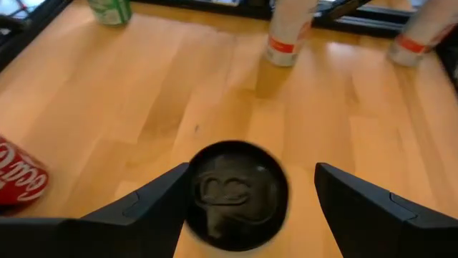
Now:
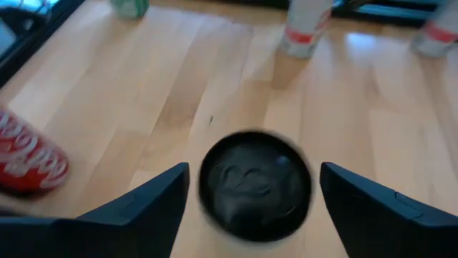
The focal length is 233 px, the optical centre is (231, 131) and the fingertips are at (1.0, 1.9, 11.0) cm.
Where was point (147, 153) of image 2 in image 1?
[131, 163]
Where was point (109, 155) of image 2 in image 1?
[91, 167]
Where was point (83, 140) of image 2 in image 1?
[63, 152]
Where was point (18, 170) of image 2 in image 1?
out of view
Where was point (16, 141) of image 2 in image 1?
out of view
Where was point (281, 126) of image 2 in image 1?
[265, 134]
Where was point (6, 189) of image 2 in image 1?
out of view
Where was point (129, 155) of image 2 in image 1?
[112, 166]
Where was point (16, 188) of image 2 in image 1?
out of view
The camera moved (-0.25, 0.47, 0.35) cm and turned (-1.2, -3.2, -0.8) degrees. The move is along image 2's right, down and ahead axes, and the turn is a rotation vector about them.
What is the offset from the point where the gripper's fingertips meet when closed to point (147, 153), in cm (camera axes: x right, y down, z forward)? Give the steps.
Same point in image 1: (131, 163)
Lens distortion: small
With the camera's turn undone = (131, 163) rotated by (1.2, 3.2, 0.8) degrees = (146, 156)
Parallax in y = 156 - 153 = 3 px, too small to triangulate
Estimated depth ≈ 28.5 cm
Right of the camera = (x - centre x) * depth / focal length = (147 - 231) * 28.5 / 233 = -10.3 cm
Down from the camera = (y - centre y) * depth / focal length = (153 - 131) * 28.5 / 233 = 2.7 cm
From the fingertips = (right, down, depth) - fingertips = (-10.3, 2.7, 28.5) - (1.0, 1.9, 11.0) = (-11.3, 0.8, 17.5) cm
Is that point where the fingertips would close? no
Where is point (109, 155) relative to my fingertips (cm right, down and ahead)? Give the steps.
Same point in image 1: (91, 167)
Lens distortion: small
With the camera's turn undone = (91, 167) rotated by (1.2, 3.2, 0.8) degrees = (108, 159)
Parallax in y = 159 - 155 = 4 px, too small to triangulate
Estimated depth ≈ 28.2 cm
Right of the camera ≈ -14.9 cm
Down from the camera ≈ 3.0 cm
From the fingertips = (right, down, depth) - fingertips = (-14.9, 3.0, 28.2) - (1.0, 1.9, 11.0) = (-15.9, 1.1, 17.2) cm
Is that point where the fingertips would close? no
